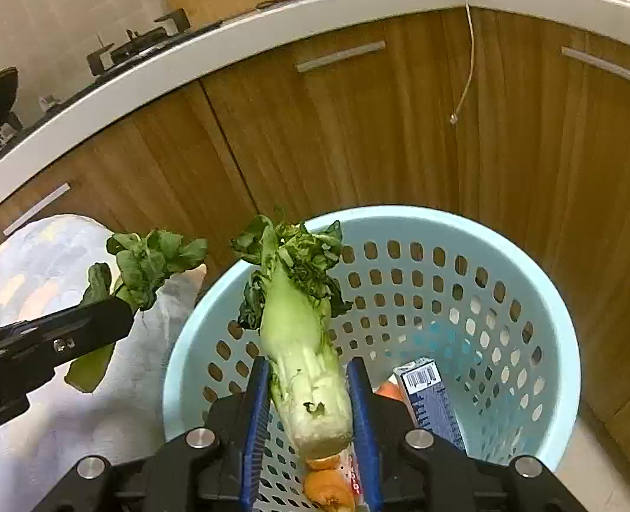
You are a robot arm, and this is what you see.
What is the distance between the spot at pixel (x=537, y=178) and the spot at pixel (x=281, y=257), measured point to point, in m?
0.585 m.
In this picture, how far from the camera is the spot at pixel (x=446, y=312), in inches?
12.7 in.
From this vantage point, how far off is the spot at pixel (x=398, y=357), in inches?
15.7 in.
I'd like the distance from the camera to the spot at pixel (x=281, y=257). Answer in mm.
135 mm.
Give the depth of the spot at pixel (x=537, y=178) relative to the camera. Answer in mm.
539 mm.
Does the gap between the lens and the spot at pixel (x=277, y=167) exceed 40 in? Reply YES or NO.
NO.
